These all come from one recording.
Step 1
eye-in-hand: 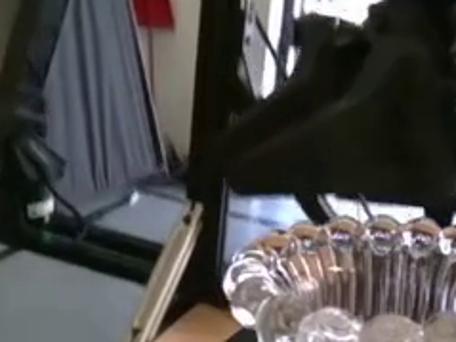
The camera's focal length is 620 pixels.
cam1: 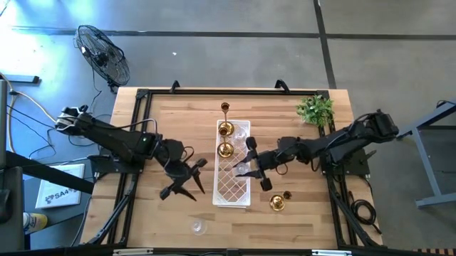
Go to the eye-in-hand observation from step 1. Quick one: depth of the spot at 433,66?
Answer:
202 mm
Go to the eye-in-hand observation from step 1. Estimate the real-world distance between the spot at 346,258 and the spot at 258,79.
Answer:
504 mm
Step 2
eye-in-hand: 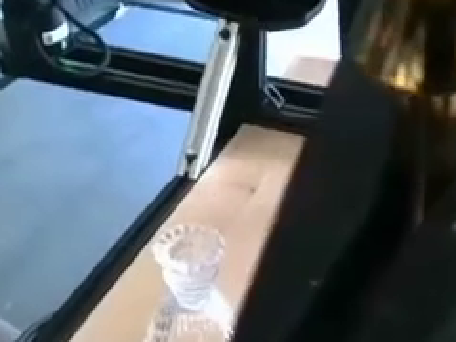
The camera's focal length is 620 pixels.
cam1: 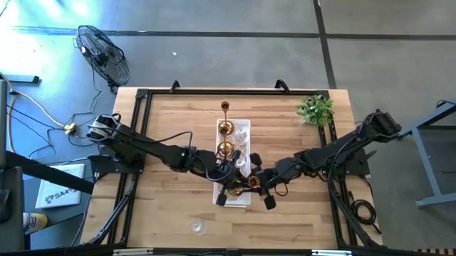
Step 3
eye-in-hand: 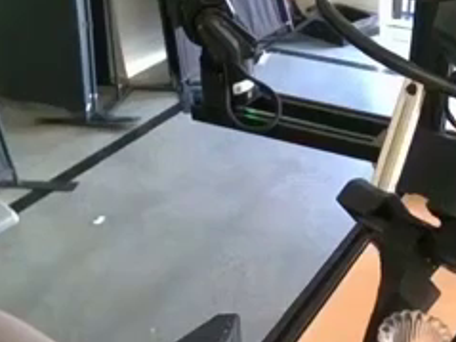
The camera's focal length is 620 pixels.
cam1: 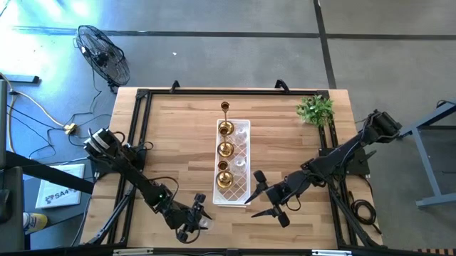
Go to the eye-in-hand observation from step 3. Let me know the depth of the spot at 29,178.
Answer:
2330 mm
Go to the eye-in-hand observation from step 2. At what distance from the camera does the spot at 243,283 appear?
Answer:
442 mm
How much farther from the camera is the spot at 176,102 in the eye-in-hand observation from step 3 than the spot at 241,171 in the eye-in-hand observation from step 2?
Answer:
2286 mm
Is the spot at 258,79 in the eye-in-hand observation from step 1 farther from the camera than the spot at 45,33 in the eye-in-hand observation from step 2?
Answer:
no
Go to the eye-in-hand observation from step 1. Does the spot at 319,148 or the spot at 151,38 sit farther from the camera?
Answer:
the spot at 151,38
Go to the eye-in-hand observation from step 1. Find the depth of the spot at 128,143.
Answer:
3342 mm
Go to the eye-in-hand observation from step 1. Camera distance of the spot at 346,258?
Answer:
96 mm
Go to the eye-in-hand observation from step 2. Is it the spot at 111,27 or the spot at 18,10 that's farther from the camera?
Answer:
the spot at 111,27
